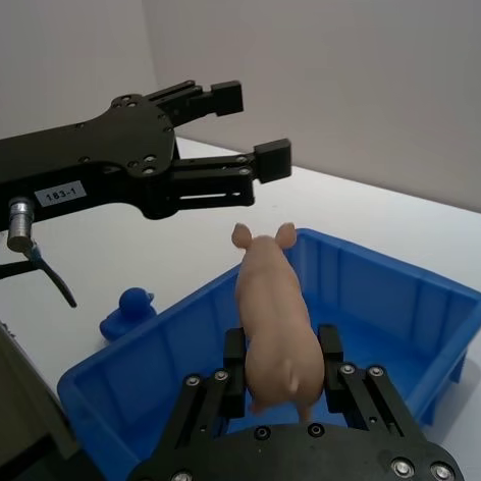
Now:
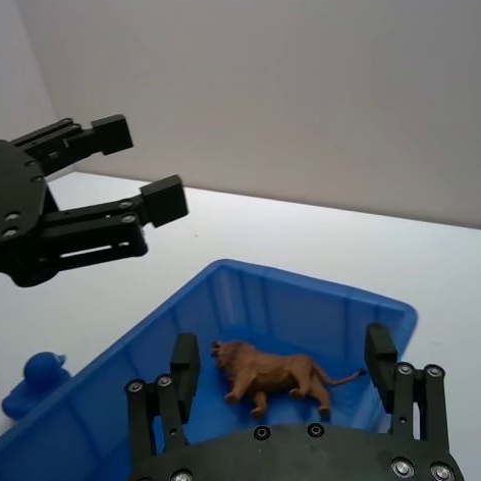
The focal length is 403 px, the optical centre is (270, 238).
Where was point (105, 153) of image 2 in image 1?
[218, 114]
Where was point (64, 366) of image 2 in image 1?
[152, 303]
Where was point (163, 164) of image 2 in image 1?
[250, 135]
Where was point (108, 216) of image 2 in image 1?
[225, 168]
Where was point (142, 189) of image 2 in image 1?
[255, 147]
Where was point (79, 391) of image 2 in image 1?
[170, 323]
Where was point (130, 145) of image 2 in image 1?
[241, 109]
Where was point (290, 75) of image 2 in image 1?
[389, 57]
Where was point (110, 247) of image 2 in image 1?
[224, 195]
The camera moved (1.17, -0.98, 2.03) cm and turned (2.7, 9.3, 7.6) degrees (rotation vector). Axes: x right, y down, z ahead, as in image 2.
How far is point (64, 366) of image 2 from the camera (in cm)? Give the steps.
Match in image 1: (152, 303)
Lens distortion: small
Corrected for the turn = (152, 303) rotated by (-2.7, -9.3, -7.6) degrees = (87, 348)
Parallax in x = 87 - 64 = 23 px
Pixels from centre = 87 - 270 = -183 px
Depth = (focal length * move right - pixels from centre * move ahead) / parallax = (403 * 1.17 - (-183) * 2.03) / 23 = (471.51 - (-371.49)) / 23 = 843 / 23 = 36.7 cm
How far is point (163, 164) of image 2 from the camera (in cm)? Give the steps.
Match in image 1: (250, 135)
Lens distortion: small
Corrected for the turn = (250, 135) rotated by (-2.7, -9.3, -7.6) degrees = (172, 161)
Parallax in x = 172 - 163 = 9 px, too small to triangulate
Depth by eye: about 73.3 cm
